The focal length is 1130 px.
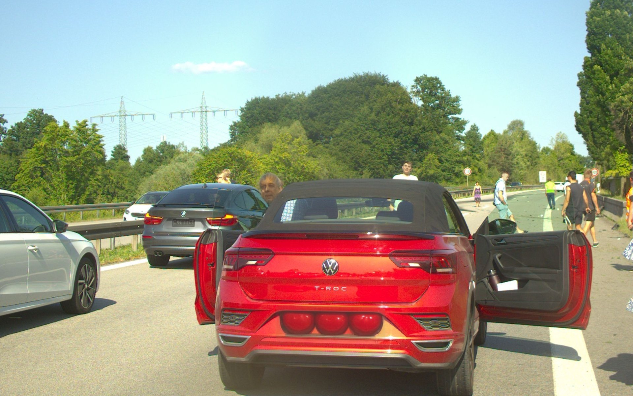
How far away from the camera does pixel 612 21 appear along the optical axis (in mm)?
62183

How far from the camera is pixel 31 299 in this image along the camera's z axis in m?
11.3

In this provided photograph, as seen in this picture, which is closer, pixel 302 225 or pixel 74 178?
pixel 302 225

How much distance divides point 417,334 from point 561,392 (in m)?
1.52

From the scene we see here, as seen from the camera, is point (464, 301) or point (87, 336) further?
point (87, 336)

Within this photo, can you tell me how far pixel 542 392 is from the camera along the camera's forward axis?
8309mm

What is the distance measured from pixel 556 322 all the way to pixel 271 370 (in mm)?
2577

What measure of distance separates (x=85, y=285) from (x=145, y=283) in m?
3.88

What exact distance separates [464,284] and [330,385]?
1.29 m

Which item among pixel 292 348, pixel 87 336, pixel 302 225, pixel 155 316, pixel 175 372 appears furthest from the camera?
pixel 155 316

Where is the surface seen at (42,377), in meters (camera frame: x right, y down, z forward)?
(-2.14, 1.42, 8.86)

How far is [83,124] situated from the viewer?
255 ft

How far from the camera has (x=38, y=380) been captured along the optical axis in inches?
341

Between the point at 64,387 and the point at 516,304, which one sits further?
the point at 516,304

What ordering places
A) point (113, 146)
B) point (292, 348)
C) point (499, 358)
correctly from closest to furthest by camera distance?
point (292, 348)
point (499, 358)
point (113, 146)

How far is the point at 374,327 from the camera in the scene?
291 inches

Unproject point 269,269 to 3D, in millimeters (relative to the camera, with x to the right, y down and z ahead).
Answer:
(-294, 485, 7321)

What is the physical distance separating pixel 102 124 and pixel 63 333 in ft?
219

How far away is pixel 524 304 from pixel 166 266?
11.1 m

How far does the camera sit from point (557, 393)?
8.13m

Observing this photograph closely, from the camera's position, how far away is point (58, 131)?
7539 centimetres

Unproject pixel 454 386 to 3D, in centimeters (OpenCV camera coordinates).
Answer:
(94, 128, 760)

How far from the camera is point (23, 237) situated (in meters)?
11.2
